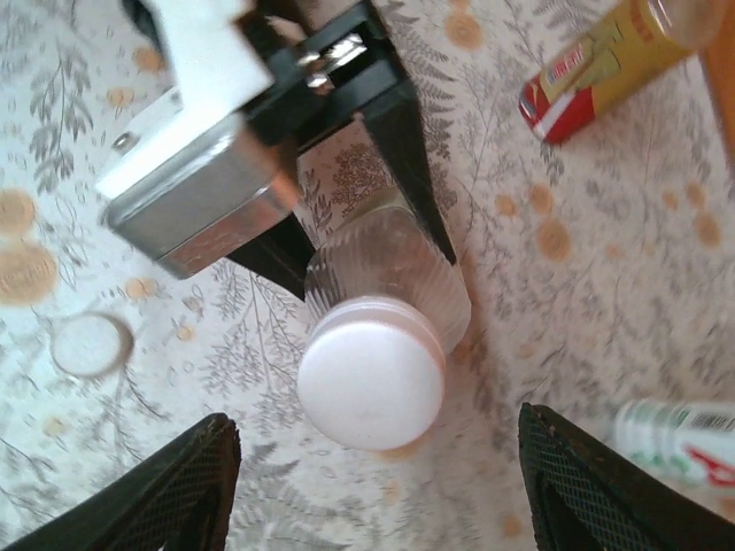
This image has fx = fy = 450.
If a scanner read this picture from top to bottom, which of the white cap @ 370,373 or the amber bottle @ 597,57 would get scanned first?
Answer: the amber bottle
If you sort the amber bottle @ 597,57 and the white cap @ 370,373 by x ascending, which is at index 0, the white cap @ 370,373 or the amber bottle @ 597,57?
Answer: the white cap
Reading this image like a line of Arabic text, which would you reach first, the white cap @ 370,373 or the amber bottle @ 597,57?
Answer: the amber bottle
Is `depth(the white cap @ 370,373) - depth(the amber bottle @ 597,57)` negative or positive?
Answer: negative
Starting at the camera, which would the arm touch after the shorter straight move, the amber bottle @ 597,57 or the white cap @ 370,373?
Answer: the white cap
